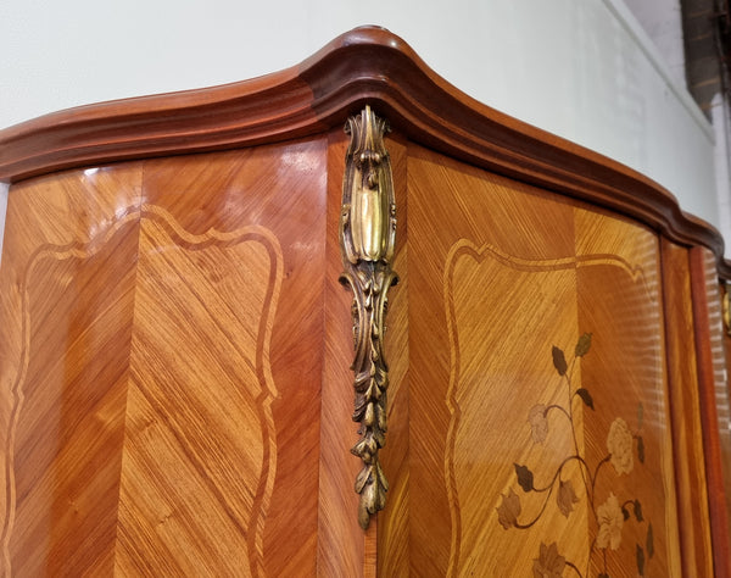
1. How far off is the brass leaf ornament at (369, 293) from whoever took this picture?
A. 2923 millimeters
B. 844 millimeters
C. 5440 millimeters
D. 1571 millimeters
B
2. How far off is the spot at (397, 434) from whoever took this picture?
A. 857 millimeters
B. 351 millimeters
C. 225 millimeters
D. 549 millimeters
A
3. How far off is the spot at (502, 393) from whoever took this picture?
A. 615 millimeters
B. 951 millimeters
B
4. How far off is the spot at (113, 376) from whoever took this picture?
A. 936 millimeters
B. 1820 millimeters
A
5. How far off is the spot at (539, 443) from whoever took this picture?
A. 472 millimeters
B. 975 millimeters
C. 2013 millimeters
B
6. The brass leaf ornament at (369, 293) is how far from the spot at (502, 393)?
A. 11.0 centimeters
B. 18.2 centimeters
B
